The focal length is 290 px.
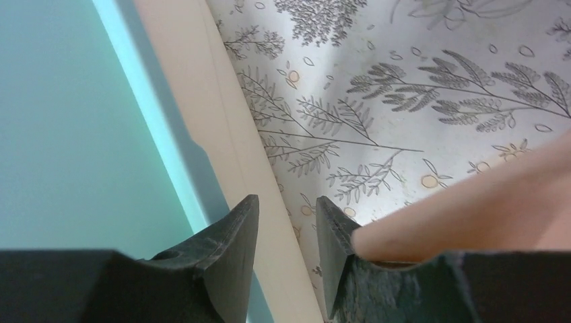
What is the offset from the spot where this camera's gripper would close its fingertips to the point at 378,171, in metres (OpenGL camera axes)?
(0.058, 0.014, -0.034)

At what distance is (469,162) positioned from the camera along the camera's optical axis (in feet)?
0.514

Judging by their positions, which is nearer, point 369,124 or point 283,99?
point 369,124

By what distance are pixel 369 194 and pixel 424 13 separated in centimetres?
10.7

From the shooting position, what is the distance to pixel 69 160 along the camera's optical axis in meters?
0.175

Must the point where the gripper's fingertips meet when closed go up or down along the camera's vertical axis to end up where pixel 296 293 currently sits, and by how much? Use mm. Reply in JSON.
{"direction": "down", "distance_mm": 76}

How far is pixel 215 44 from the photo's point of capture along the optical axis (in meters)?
0.197

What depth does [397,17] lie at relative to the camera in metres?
0.155

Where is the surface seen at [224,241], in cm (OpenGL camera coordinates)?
(-1.9, -2.3, -8.6)

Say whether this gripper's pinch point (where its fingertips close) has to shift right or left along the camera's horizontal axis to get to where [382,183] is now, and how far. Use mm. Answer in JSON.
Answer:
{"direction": "right", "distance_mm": 60}

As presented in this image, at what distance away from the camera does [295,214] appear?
0.740ft

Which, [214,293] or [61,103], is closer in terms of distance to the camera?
[214,293]

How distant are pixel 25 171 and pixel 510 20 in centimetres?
26.7

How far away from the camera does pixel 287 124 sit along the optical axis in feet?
0.680

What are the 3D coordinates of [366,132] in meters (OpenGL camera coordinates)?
(0.048, 0.020, -0.180)

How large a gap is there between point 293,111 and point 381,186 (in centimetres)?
7.7

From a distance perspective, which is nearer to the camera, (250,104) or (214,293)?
(214,293)

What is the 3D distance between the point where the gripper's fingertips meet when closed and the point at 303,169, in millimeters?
64

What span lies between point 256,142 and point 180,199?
0.086 metres

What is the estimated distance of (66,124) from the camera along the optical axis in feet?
0.572

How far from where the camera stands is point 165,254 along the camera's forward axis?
0.074 metres

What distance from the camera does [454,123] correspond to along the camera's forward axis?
15.5 cm

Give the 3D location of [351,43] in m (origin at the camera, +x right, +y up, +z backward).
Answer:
(0.037, 0.071, -0.171)

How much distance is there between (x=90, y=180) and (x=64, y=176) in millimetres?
14

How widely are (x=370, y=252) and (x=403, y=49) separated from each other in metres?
0.126
